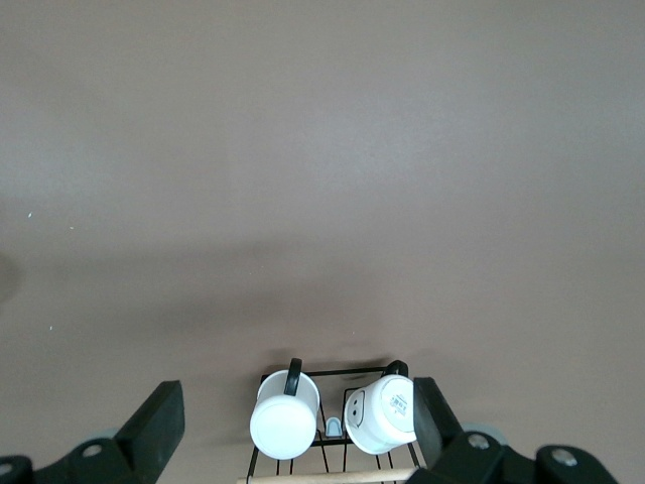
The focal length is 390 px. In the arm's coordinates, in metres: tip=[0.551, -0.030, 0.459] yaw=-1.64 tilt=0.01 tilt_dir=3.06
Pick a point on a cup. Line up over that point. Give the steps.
Cup: at (283, 418)
Spot straight below the gripper: (315, 244)
Gap right in the picture: about -0.044 m
Gap up in the picture: about -0.214 m
Picture right, in the arm's axes = (cos(yaw), sin(yaw)) = (cos(-1.64), sin(-1.64)) = (-0.069, -0.998)
Picture up, in the arm's axes = (-sin(yaw), cos(yaw)) = (0.998, -0.069)
Move = gap right * picture right + gap up * picture up = -0.044 * (-0.069, -0.998) + (-0.214) * (0.998, -0.069) = (-0.211, 0.059) m
New position = tip + move = (0.551, -0.030) + (-0.211, 0.059) = (0.340, 0.029) m
Distance to move = sqrt((-0.211)^2 + 0.059^2) = 0.219 m
Lined up before moving (within 0.02 m)? 0.219 >= 0.02, so no
